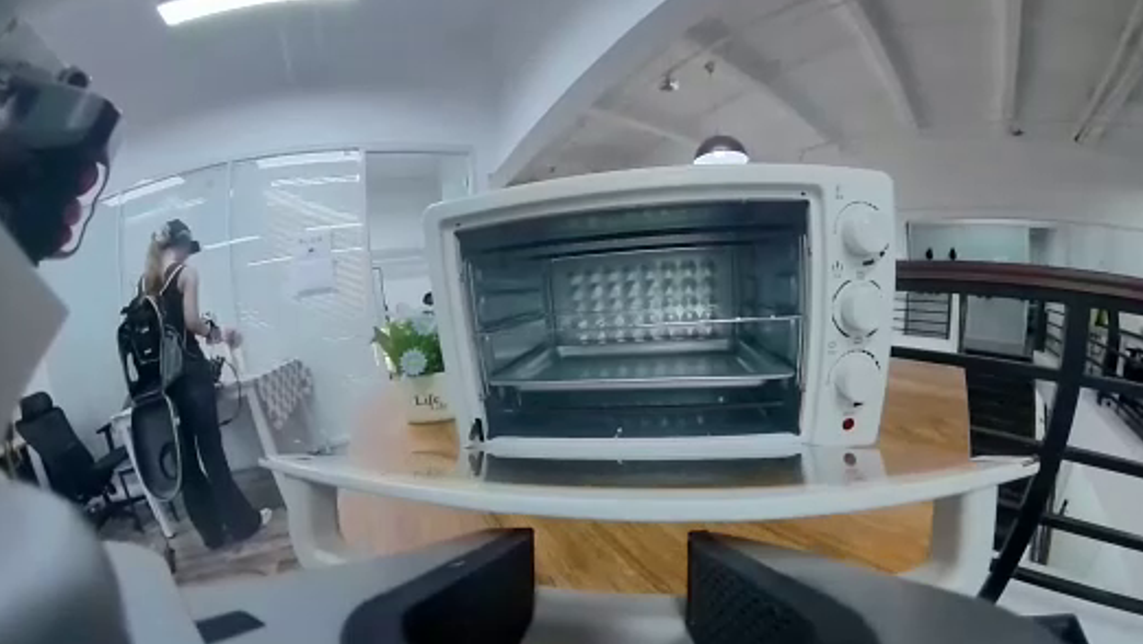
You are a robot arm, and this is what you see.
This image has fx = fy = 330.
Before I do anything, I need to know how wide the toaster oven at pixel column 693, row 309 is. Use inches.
10.0in

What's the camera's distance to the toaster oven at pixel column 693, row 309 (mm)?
506mm

